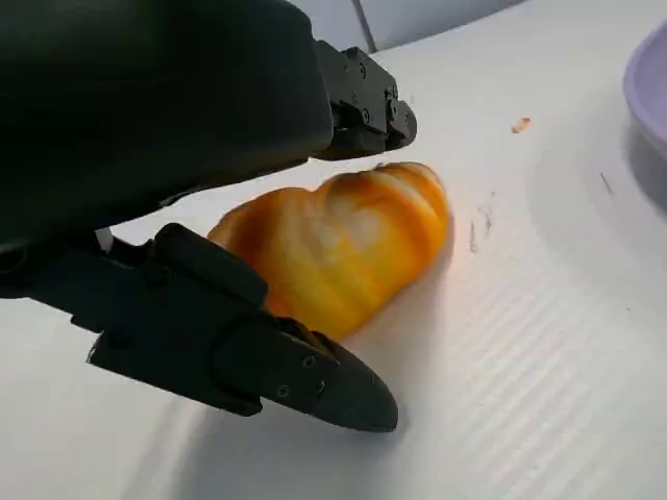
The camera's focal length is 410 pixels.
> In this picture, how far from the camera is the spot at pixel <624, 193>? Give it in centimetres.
15 centimetres
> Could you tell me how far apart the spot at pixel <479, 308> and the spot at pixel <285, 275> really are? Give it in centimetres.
7 centimetres
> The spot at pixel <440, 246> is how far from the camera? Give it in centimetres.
16 centimetres
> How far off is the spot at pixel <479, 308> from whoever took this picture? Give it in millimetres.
141 millimetres
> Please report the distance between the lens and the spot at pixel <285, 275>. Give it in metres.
0.13 metres
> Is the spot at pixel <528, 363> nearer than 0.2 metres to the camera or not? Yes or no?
yes
